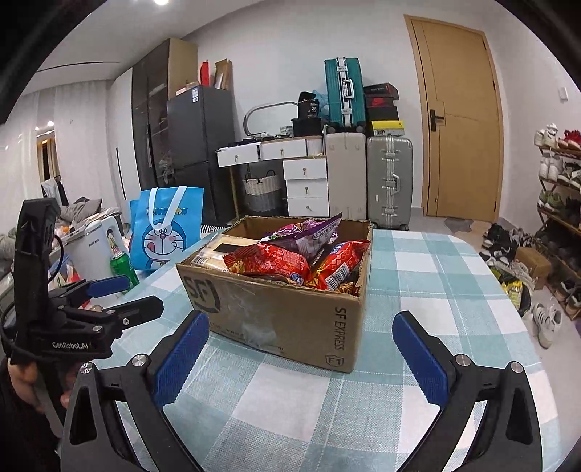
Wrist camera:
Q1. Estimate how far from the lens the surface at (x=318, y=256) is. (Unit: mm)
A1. 215 millimeters

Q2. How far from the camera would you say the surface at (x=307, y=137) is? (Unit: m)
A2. 1.642 meters

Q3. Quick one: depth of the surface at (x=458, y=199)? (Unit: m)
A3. 1.871 meters

